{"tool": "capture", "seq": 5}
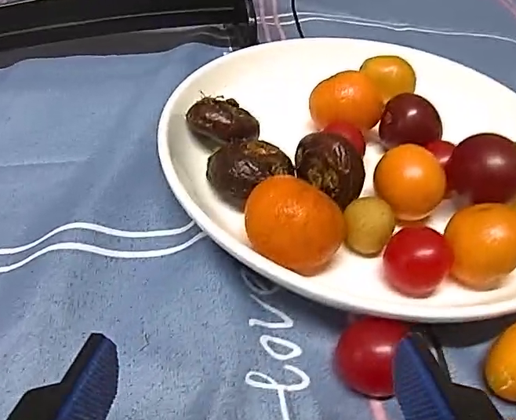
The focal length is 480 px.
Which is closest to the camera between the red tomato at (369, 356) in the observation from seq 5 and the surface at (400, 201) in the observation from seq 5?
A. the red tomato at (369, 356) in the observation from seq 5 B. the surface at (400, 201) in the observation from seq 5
A. the red tomato at (369, 356) in the observation from seq 5
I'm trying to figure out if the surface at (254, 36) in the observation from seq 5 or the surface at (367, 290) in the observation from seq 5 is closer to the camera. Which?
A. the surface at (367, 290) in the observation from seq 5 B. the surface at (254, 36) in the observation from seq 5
A. the surface at (367, 290) in the observation from seq 5
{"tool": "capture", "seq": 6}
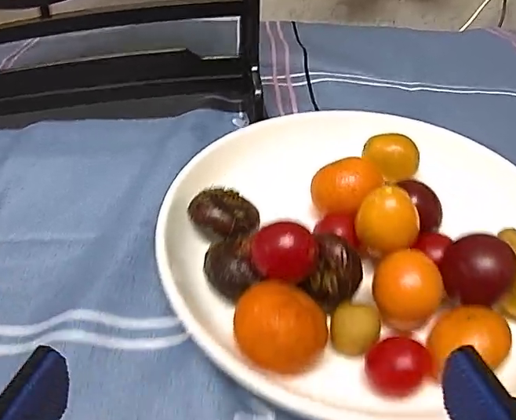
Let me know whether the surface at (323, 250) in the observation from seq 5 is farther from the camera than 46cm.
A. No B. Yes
A. No
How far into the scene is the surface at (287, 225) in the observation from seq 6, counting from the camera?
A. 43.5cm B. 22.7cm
B. 22.7cm
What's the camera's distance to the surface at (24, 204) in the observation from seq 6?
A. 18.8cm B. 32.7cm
B. 32.7cm
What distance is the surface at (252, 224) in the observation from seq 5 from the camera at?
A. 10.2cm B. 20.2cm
B. 20.2cm
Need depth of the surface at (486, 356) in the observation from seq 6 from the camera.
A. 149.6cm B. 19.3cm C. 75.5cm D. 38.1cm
B. 19.3cm
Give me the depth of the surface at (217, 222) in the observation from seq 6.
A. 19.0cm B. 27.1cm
B. 27.1cm
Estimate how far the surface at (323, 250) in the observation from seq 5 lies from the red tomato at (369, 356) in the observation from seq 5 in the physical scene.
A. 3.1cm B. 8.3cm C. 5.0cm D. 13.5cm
C. 5.0cm
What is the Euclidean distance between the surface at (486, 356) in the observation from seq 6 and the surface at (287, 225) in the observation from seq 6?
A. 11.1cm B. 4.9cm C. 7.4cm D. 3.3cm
A. 11.1cm
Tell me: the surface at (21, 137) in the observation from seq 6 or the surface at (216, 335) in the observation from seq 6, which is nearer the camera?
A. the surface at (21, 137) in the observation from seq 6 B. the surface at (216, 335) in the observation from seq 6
B. the surface at (216, 335) in the observation from seq 6
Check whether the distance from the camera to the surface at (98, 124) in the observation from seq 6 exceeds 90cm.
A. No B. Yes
A. No
